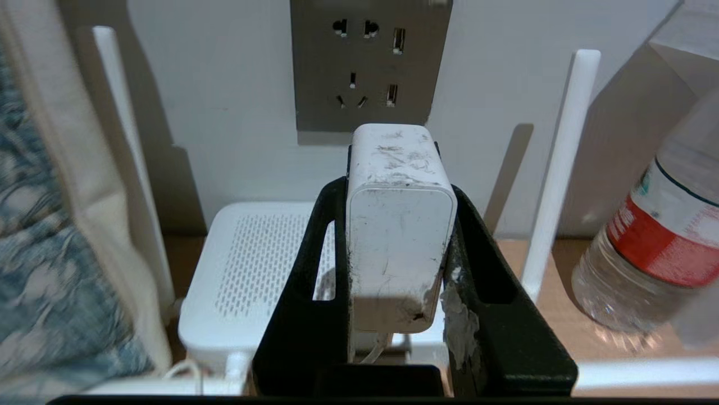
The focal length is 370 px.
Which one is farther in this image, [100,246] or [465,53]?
[465,53]

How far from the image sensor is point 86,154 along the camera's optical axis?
0.483ft

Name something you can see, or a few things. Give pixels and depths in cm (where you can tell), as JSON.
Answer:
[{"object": "white router", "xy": [252, 264], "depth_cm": 24.3}, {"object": "grey wall socket", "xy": [370, 67], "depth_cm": 21.1}, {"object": "white adapter", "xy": [399, 225]}]

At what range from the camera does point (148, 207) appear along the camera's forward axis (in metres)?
0.19

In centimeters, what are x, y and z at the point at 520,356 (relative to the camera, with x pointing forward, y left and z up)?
(6.3, -2.8, -2.6)

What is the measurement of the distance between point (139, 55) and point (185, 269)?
0.481 feet

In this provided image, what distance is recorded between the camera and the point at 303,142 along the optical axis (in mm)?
247

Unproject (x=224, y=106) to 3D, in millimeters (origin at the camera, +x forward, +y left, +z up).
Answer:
(229, 85, 64)

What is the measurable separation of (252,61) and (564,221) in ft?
0.89

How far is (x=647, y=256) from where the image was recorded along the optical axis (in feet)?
0.67

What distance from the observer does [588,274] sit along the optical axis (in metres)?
0.25

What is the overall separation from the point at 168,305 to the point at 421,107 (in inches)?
8.10

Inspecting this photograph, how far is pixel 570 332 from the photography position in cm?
25.4

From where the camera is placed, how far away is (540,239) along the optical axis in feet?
0.68

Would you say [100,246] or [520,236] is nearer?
[100,246]

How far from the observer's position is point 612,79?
229 mm

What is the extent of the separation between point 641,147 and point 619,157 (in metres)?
0.01

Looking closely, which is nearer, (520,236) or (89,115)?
(89,115)
